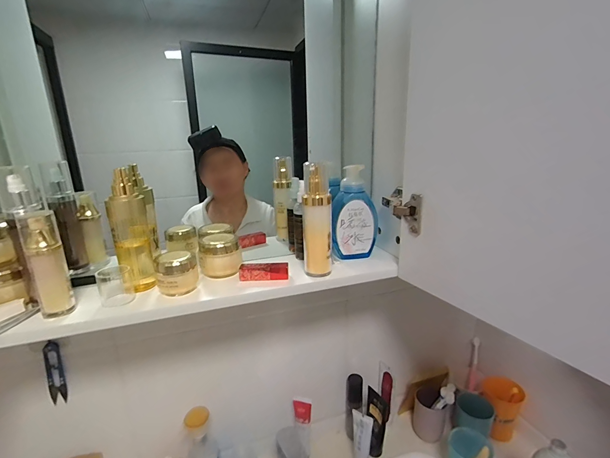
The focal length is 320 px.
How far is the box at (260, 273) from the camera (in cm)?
50.2
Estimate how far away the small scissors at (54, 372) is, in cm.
54.3
